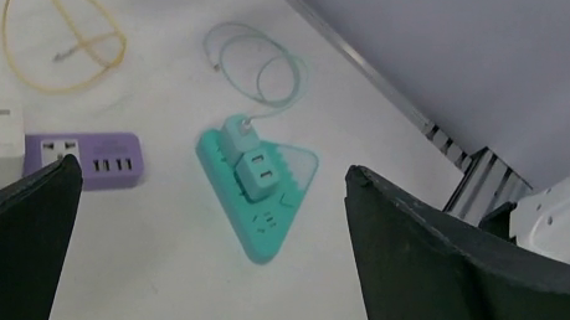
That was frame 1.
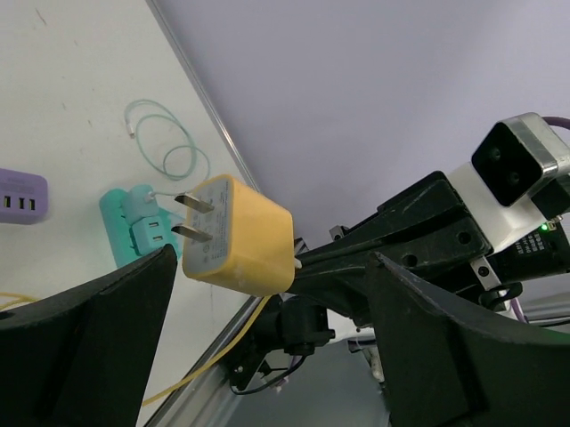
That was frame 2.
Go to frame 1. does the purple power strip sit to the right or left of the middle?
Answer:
left
